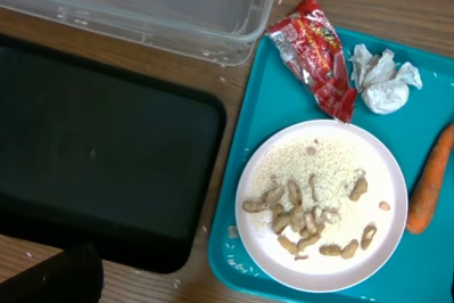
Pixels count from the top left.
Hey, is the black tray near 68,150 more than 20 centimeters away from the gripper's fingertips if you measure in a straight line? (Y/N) Y
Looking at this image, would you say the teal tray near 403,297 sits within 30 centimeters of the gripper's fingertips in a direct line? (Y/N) N
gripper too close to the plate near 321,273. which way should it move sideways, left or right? Left
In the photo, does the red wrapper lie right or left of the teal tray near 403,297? Left
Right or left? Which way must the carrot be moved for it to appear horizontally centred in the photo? Left
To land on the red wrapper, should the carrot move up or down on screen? Up
